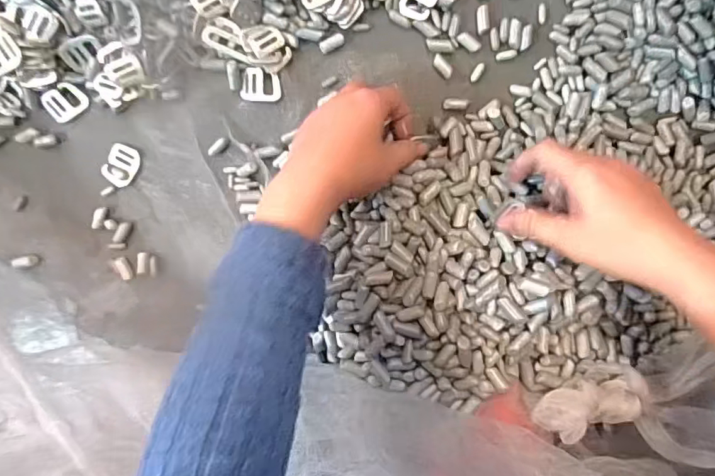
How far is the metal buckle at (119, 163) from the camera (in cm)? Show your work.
Edges: (133, 146), (112, 186)
Physical size ≈ 3.8 cm
Size in the image = √((133 − 112)² + (186 − 146)²) = 45 px
Focal length ≈ 500 px
Distance = focal length × physical size ÷ size in the image = 500 × 3.8 ÷ 45 = 42.2 cm
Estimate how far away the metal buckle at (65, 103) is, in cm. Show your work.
Edges: (49, 116), (82, 90)
Physical size ≈ 3.5 cm
Size in the image = √((82 − 49)² + (116 − 90)²) = 42 px
Distance = focal length × physical size ÷ size in the image = 500 × 3.5 ÷ 42 = 41.7 cm
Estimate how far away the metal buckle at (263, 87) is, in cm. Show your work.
Edges: (239, 91), (282, 91)
Physical size ≈ 3.5 cm
Size in the image = 282 − 239 = 43 px
Distance = focal length × physical size ÷ size in the image = 500 × 3.5 ÷ 43 = 40.7 cm
